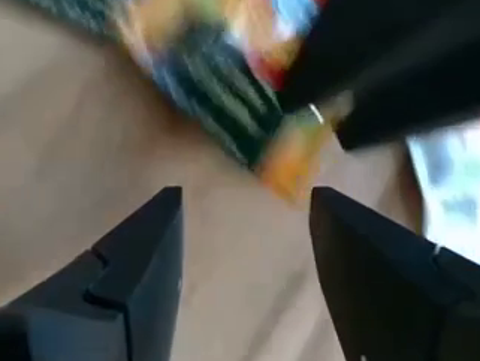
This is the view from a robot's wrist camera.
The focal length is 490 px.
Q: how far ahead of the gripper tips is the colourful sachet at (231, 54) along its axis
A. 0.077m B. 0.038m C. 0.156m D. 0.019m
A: B
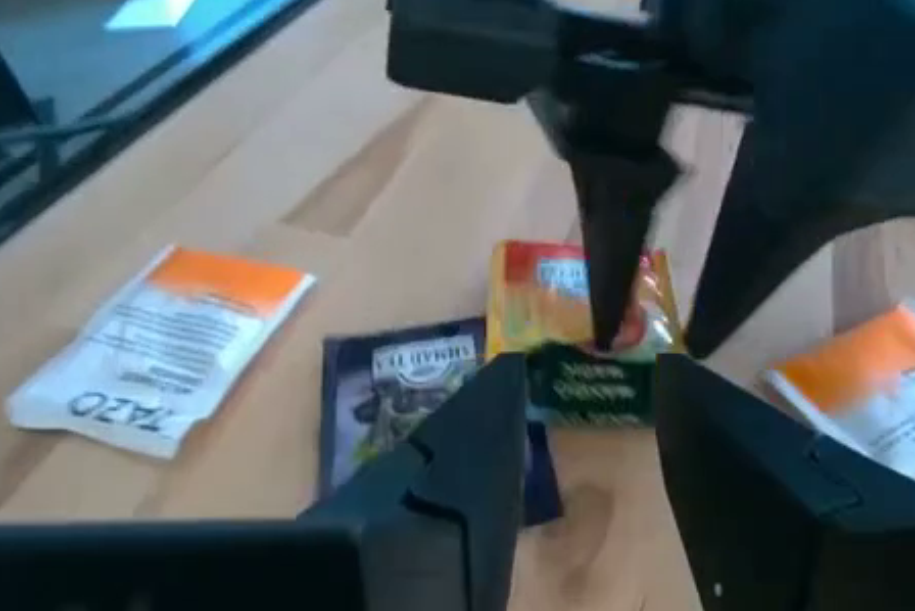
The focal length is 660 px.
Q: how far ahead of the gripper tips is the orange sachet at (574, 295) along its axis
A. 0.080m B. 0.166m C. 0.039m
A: A
